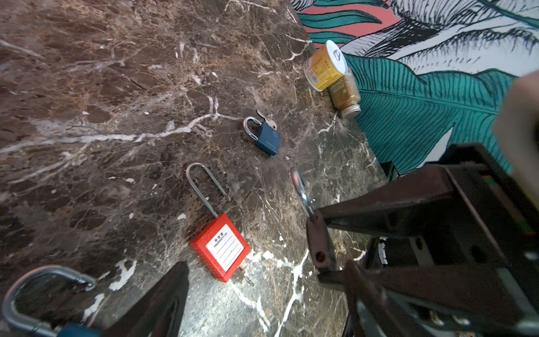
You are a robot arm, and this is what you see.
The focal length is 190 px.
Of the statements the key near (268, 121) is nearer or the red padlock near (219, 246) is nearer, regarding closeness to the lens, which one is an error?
The key is nearer
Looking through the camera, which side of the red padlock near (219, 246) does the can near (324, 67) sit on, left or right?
Right
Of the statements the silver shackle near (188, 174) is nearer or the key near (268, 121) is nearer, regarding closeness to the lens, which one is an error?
The key is nearer
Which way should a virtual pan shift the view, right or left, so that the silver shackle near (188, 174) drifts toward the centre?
Left
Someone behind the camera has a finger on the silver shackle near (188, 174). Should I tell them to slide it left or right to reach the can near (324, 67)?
Right
